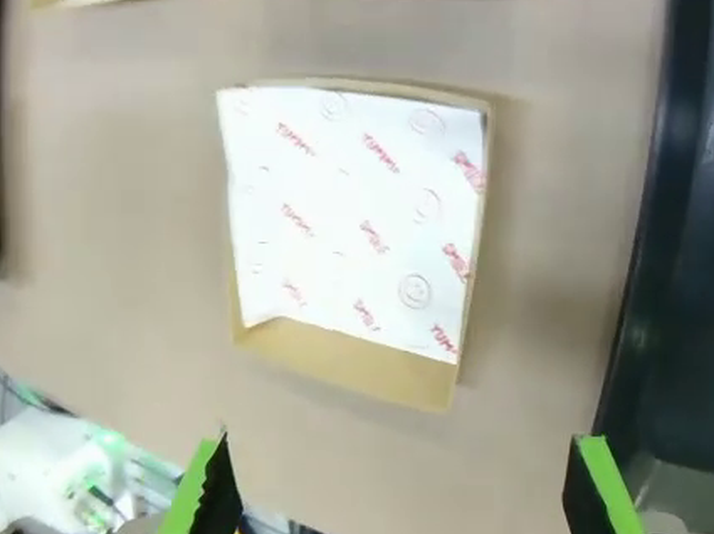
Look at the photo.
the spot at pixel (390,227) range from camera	30 cm
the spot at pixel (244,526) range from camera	63 cm
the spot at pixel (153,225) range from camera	38 cm
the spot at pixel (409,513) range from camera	34 cm
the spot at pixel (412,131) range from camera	27 cm
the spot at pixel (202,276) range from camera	37 cm
